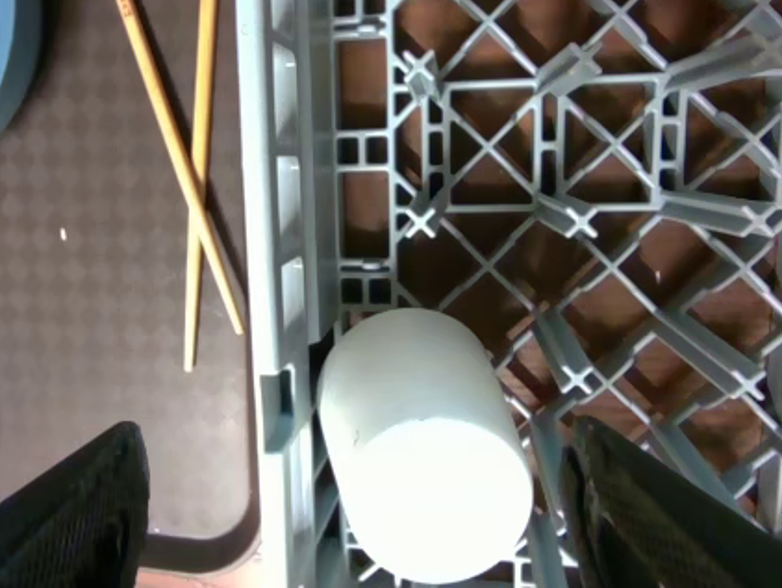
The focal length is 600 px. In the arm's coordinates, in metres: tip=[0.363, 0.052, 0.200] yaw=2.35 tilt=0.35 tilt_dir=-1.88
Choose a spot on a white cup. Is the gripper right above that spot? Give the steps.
White cup: at (417, 427)
Where the gripper would land: (417, 275)
Gap right in the image ≈ 0.007 m
Gap up in the image ≈ -0.028 m
Image right, in the arm's axes = (cos(yaw), sin(yaw)) = (cos(2.35), sin(2.35)) = (-0.703, 0.711)
Image up, in the arm's axes = (-sin(yaw), cos(yaw)) = (-0.711, -0.703)
Move = gap right * image right + gap up * image up = 0.007 * (-0.703, 0.711) + (-0.028) * (-0.711, -0.703) = (0.015, 0.025) m
Goal = tip + move = (0.363, 0.052) + (0.015, 0.025) = (0.378, 0.077) m
Length of the move = sqrt(0.015^2 + 0.025^2) = 0.029 m
Lined up (within 0.02 m)? 0.029 >= 0.02, so no
